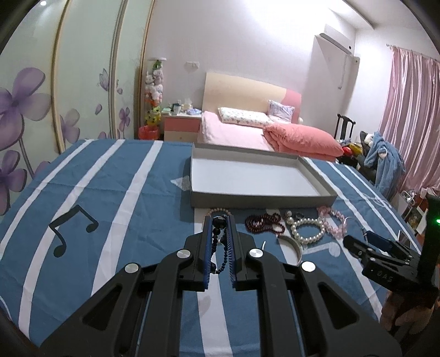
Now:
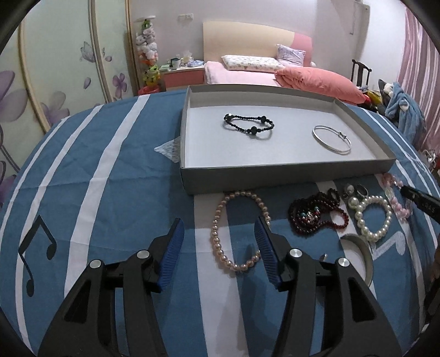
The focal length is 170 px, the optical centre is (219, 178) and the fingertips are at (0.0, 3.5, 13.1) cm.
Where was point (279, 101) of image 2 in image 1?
[254, 159]
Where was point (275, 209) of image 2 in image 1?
[238, 218]
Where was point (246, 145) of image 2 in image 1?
[229, 183]
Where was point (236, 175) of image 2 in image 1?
[222, 199]
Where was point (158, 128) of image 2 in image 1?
[172, 168]
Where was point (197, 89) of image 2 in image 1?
[199, 145]
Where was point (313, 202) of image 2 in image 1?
[260, 217]
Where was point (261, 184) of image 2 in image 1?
[233, 206]
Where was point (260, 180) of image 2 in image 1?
[234, 203]
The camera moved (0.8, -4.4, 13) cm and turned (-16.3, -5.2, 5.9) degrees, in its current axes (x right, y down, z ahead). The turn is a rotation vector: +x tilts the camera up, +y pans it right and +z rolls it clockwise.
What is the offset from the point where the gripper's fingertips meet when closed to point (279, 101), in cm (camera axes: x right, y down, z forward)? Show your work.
In image 1: (254, 159)
Lens distortion: too large to triangulate
Estimated depth ≈ 28.5 cm
Right of the camera ≈ 11.4 cm
Down from the camera ≈ -14.6 cm
From the fingertips = (right, down, depth) - fingertips = (11.4, -14.6, 28.5) - (0.0, 3.5, 13.1) = (11.4, -18.1, 15.4) cm
Would the fingertips close on that exact spot? no
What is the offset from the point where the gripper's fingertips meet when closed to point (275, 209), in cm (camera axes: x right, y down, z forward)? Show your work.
In image 1: (238, 218)
Lens distortion: small
With the camera's turn undone = (238, 218) rotated by (16.3, 5.2, -5.9) degrees = (255, 166)
Parallax in y = 166 - 209 = -43 px
Pixels from centre = 166 - 178 = -12 px
Depth = (focal length × move down - pixels from centre × move ahead) / parallax = (170 × (-4.4) - (-12) × 13) / (-43) = (-748 - (-156)) / (-43) = -592 / (-43) = 13.8 cm
Right of the camera ≈ 4.9 cm
Down from the camera ≈ 2.6 cm
From the fingertips = (right, down, depth) - fingertips = (4.9, 2.6, 13.8) - (0.0, 3.5, 13.1) = (4.9, -0.9, 0.7) cm
Would the fingertips close on that exact spot? maybe
